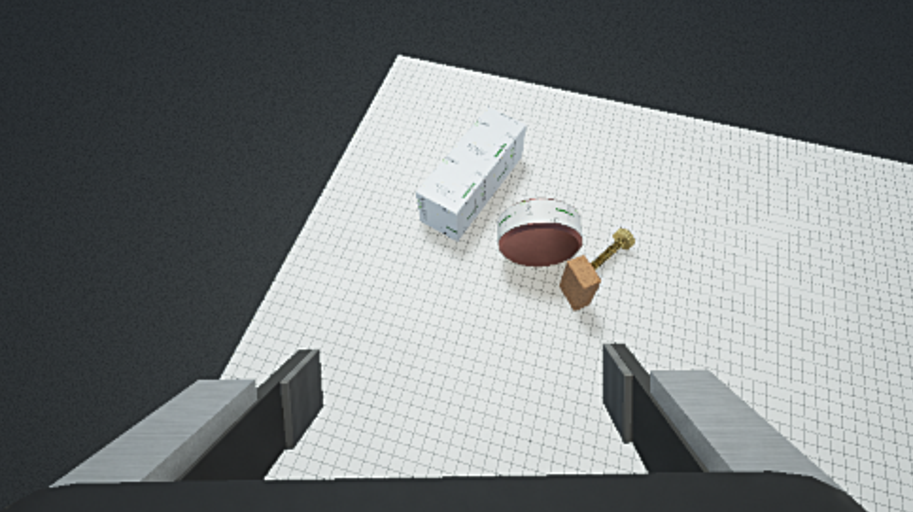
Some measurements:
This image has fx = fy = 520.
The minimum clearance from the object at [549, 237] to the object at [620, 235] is 0.7in.
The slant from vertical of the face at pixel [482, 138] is 90°.
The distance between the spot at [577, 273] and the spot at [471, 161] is 6.5in.
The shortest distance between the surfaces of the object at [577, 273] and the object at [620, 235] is 0.4in.
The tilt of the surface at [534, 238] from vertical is 1°.
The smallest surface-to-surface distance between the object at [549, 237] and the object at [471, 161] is 1.4in.
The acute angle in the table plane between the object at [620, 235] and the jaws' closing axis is 42°.
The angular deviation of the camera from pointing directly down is 29°.
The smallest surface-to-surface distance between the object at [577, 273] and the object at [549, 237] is 0.5in.
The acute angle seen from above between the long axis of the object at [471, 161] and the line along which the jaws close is 57°.
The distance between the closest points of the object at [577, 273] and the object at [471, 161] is 4.7in.
